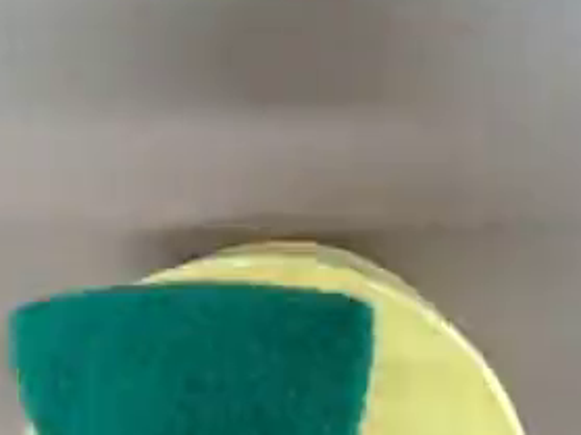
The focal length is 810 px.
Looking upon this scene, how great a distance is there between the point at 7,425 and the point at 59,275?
0.183 feet

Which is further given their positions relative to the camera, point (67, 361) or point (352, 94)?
point (352, 94)

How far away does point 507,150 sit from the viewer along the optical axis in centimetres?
20.3

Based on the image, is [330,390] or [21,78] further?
[21,78]

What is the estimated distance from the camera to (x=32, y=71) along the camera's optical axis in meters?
0.210

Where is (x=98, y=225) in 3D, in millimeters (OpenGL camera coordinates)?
(-53, -2, -220)

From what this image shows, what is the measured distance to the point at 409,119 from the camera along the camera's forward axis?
0.204 meters

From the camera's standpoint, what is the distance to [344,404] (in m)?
0.122

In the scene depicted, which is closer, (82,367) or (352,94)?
(82,367)

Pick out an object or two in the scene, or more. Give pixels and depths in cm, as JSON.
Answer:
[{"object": "sponge", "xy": [192, 429], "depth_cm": 11.6}]

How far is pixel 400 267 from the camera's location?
0.705 ft

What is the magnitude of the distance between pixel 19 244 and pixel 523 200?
13.6 centimetres

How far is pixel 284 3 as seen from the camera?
0.652 ft

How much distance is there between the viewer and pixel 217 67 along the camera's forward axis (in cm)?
20.5

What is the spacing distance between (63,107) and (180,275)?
68 mm

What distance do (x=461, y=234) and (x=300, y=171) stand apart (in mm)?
44

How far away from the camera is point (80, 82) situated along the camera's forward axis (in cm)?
20.9

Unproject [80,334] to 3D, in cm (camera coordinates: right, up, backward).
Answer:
(-3.2, -1.8, -12.0)
